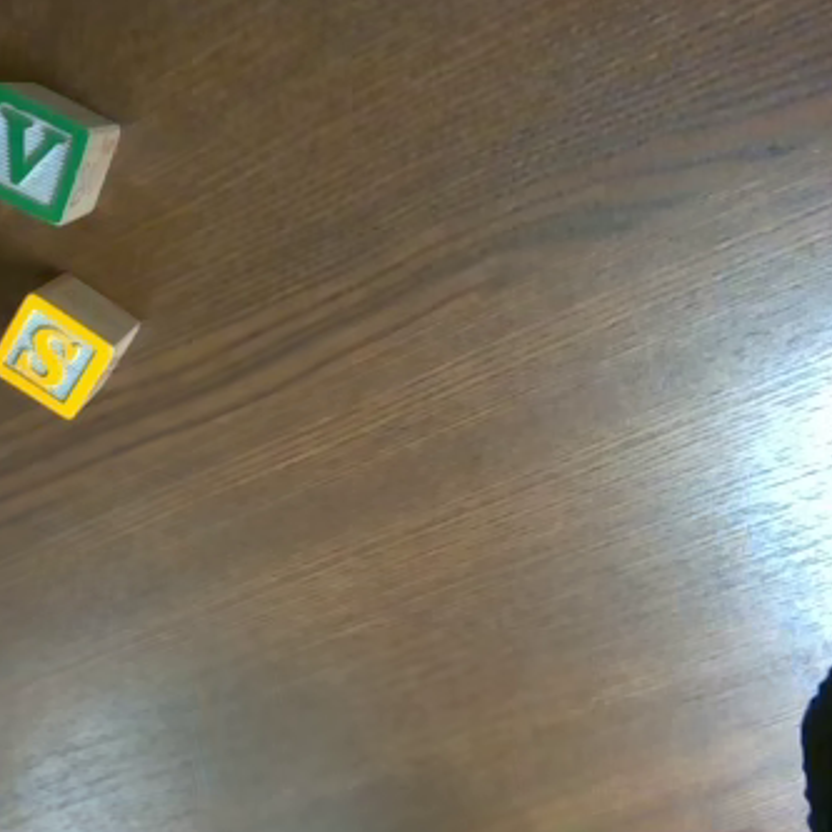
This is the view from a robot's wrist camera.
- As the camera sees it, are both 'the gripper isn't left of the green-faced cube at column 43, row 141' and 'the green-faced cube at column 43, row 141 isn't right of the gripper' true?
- Yes
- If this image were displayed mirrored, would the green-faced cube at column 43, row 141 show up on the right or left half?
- Right
